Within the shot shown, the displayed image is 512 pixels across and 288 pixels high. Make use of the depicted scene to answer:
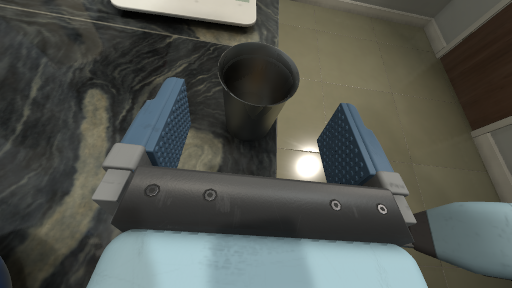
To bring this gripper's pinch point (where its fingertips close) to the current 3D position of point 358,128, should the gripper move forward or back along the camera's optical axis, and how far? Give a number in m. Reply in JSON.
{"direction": "back", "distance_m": 0.024}

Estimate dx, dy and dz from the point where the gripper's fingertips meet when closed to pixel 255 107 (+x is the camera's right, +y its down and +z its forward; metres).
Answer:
(-0.004, -0.011, 0.034)

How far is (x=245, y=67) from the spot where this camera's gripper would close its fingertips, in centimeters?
9.9

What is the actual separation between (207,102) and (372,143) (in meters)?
0.210

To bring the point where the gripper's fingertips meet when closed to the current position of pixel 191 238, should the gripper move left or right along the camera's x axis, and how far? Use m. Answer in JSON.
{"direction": "left", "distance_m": 0.021}

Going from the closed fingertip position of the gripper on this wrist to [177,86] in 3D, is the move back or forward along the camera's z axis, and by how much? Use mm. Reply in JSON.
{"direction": "back", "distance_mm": 26}

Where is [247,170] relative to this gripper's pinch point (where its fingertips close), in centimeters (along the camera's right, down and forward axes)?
(-1.3, 5.2, 10.0)

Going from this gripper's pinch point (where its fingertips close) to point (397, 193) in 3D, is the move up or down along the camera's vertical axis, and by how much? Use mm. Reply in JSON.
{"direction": "down", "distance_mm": 41}

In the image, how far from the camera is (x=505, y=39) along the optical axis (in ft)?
4.558

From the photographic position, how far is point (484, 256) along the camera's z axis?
359mm

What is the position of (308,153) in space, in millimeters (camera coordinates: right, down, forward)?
(335, 61, 1226)

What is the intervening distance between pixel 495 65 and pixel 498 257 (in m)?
1.893

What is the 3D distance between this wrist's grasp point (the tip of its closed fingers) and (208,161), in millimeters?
121

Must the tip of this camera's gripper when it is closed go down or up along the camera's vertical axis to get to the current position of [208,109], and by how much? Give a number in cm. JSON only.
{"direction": "up", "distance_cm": 2.5}

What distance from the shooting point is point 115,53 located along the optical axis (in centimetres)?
26.8

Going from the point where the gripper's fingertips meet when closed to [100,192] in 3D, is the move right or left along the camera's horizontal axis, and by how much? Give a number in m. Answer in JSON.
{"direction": "left", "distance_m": 0.055}

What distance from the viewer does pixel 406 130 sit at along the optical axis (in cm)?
142.8

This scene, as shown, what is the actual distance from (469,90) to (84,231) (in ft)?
7.923

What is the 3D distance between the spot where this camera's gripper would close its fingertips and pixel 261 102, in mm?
129

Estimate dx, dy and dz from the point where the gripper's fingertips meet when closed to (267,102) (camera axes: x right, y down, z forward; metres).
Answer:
(0.011, -0.033, 0.116)
